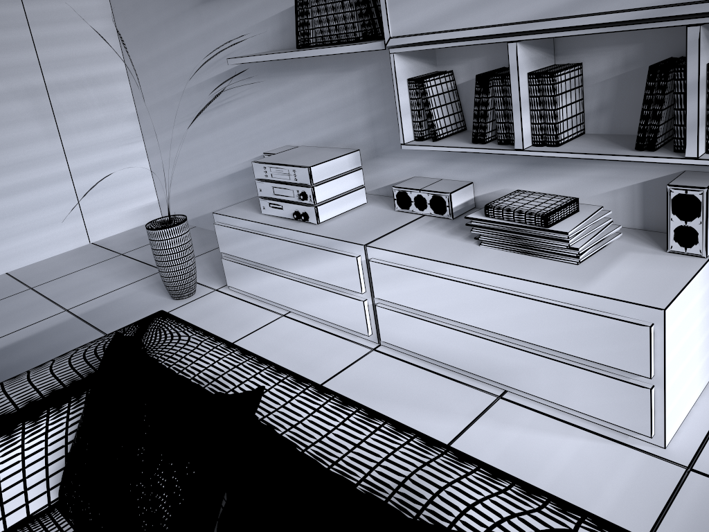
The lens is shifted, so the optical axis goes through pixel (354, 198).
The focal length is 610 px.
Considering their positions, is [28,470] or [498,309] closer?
[28,470]

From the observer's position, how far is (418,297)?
228 centimetres

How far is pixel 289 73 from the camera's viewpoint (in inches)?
131

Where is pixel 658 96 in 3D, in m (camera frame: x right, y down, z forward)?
(0.90, -0.30, 1.80)

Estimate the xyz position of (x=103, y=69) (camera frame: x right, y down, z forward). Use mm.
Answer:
(-1868, -956, 4543)

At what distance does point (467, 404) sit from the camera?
6.89 feet

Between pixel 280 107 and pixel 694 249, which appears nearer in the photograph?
pixel 694 249

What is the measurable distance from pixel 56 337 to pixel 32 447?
1.81 meters

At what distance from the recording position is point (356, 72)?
297 centimetres

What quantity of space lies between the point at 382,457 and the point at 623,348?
3.16 ft

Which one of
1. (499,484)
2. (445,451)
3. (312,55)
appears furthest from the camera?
(312,55)

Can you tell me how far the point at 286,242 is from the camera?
2.79 m

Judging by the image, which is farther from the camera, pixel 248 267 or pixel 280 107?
pixel 280 107

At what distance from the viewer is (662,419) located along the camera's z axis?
1.75m

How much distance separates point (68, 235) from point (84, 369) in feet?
10.6

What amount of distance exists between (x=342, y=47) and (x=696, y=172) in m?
1.42

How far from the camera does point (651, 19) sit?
5.89ft

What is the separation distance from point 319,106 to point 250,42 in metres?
0.63

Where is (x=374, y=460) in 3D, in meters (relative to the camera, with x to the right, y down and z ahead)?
(0.04, 0.47, 1.10)

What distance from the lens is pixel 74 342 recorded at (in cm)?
301

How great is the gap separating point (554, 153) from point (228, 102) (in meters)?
2.35

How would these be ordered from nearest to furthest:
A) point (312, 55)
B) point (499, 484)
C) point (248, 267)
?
point (499, 484)
point (312, 55)
point (248, 267)

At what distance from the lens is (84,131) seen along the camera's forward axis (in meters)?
4.49
